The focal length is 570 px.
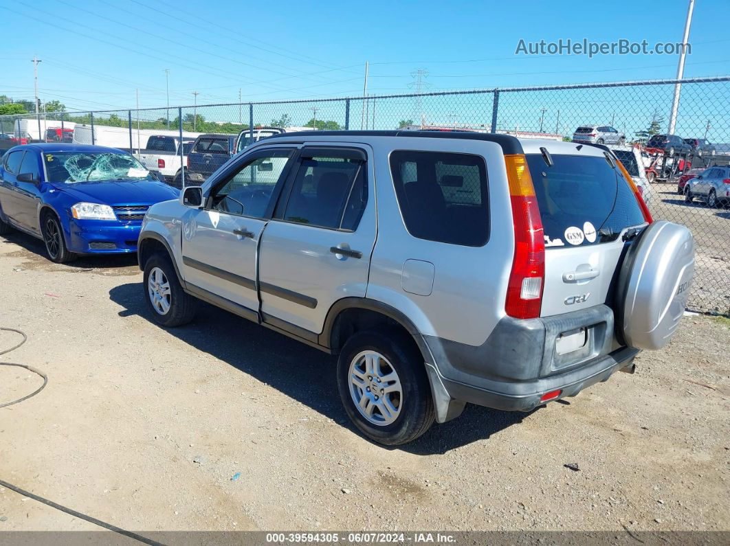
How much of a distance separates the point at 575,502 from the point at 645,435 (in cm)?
108

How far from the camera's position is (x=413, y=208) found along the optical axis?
337 centimetres

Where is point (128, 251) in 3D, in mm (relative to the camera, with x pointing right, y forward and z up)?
(-3221, 7797, 300)

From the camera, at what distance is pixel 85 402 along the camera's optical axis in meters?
4.07

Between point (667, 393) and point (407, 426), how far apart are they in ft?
7.93

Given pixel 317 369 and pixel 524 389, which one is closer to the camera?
pixel 524 389

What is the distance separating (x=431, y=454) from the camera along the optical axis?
142 inches

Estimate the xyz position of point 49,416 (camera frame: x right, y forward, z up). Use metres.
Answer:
(-2.13, 3.86, -0.97)

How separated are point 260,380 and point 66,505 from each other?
1.78 metres

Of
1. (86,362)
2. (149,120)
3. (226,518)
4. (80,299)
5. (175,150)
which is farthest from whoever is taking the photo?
(175,150)

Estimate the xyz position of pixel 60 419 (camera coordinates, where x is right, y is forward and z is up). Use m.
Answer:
(-2.03, 3.82, -0.98)

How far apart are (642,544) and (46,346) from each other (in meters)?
4.82

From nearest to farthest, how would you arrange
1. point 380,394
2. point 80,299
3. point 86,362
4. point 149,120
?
point 380,394 < point 86,362 < point 80,299 < point 149,120

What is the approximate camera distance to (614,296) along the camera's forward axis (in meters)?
3.37

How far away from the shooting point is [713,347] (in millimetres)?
5504

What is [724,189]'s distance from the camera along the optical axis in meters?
18.2

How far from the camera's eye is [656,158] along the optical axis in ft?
32.6

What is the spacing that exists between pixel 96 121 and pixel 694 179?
3174cm

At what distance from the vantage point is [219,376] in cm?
461

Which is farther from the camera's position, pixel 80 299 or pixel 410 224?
pixel 80 299

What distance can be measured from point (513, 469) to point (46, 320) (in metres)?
4.78

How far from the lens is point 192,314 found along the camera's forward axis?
18.4 feet
